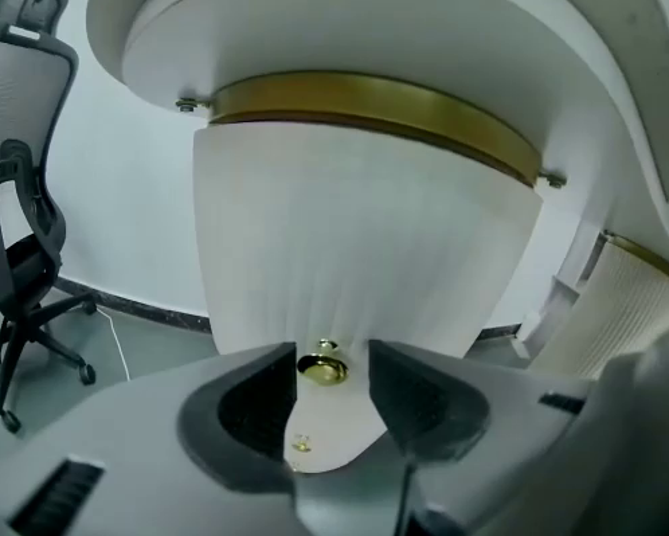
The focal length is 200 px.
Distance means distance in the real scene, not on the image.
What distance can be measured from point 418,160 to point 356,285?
5.7 centimetres

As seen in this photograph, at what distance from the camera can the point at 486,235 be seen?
0.264ft

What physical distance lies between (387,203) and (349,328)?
63mm

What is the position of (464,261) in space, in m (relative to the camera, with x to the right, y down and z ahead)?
(0.060, -0.002, 0.086)

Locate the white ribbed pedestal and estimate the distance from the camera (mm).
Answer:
(356, 241), 80 mm

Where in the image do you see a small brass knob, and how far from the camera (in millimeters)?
(325, 370), 105 millimeters

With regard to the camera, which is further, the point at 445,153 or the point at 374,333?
the point at 374,333

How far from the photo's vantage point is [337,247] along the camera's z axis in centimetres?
8.2

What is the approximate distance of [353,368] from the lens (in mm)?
112

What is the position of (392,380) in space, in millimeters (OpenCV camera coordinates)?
(25, 49, 81)

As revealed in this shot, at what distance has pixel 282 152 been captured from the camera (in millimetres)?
67

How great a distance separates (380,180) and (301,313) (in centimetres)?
7.2

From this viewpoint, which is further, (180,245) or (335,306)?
(180,245)

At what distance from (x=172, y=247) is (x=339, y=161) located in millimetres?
693

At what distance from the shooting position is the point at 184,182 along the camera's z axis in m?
0.448

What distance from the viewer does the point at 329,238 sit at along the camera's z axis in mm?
80

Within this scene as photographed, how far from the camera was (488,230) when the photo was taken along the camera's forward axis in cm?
7.9

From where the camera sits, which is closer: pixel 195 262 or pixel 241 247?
pixel 241 247

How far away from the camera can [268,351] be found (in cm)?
8.6
